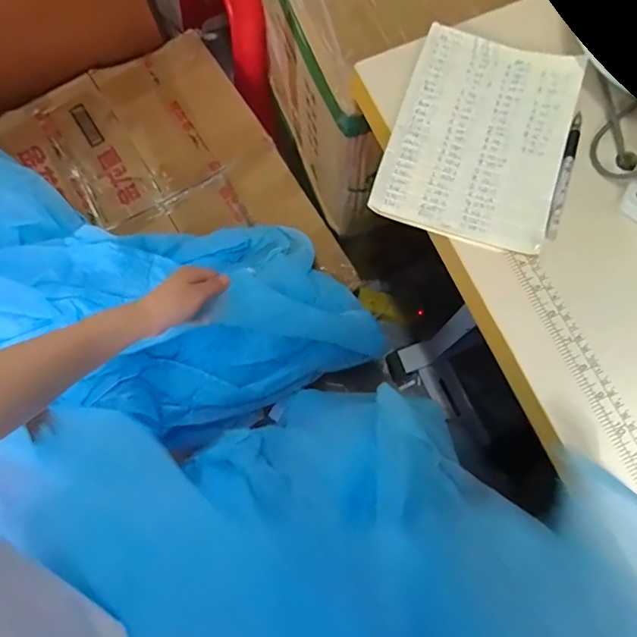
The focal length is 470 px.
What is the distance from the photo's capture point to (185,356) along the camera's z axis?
750 millimetres

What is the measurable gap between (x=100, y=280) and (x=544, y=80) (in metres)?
0.63

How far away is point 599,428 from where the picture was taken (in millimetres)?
378

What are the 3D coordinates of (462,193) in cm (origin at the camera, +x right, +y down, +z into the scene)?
(13.2, -11.4, 42.5)

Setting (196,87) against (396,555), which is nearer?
(396,555)

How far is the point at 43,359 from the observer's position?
0.47 metres

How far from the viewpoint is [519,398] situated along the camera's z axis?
0.40m

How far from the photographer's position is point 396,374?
41.75 inches

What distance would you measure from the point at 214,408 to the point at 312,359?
17.9 cm

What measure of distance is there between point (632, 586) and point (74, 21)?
118.1cm

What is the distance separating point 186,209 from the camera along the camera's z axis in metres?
0.88

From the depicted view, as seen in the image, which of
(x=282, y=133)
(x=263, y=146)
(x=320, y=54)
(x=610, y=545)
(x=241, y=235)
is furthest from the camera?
(x=282, y=133)

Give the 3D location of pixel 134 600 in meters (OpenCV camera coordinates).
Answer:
(-0.155, 0.238, 0.394)

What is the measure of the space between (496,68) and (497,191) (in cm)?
13.4

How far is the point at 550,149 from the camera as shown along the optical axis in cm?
43.2

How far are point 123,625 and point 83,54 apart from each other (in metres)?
1.08

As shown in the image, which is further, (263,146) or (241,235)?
(263,146)

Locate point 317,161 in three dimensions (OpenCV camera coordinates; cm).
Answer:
(-0.2, -26.3, 78.2)

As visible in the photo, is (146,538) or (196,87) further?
(196,87)

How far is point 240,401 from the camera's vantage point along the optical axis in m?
0.77

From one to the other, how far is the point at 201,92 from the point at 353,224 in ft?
1.48

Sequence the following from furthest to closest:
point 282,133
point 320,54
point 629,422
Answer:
1. point 282,133
2. point 320,54
3. point 629,422

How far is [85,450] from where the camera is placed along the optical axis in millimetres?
521
